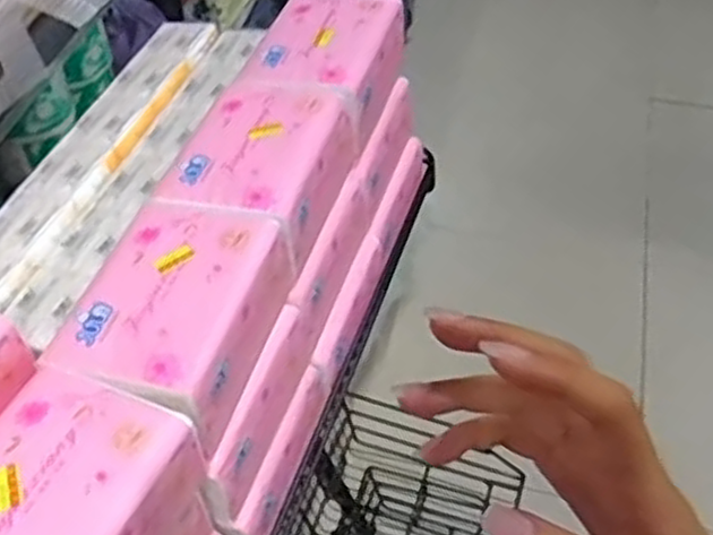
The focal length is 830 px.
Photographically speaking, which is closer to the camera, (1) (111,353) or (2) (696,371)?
(1) (111,353)

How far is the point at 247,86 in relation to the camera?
0.548 meters

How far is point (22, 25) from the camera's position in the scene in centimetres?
71.5

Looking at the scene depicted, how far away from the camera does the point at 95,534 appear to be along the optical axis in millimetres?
345

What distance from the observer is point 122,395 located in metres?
0.387

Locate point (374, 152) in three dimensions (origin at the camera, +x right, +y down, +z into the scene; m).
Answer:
(0.012, -0.083, 0.594)

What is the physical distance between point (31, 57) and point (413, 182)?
0.357 meters

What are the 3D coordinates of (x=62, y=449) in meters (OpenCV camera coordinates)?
(-0.131, 0.081, 0.367)

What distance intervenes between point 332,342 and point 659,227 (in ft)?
4.886

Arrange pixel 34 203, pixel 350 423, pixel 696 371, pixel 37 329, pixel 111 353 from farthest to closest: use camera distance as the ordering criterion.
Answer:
1. pixel 696 371
2. pixel 350 423
3. pixel 34 203
4. pixel 37 329
5. pixel 111 353

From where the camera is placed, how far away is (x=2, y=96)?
2.263 feet

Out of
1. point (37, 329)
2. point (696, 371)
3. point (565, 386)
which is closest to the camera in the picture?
point (565, 386)

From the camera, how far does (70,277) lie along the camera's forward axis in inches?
19.14

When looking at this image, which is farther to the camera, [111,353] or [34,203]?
[34,203]

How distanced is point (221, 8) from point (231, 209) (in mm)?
881

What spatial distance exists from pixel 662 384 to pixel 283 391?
1.882m

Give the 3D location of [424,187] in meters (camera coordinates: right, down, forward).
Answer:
(0.059, -0.069, 0.714)

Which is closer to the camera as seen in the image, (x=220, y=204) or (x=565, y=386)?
(x=565, y=386)

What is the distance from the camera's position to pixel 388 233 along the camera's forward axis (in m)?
0.643

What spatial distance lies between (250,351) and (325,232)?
11.5 cm

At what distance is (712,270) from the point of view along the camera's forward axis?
1879mm

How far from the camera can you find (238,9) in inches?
50.74

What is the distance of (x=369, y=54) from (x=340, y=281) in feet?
0.503
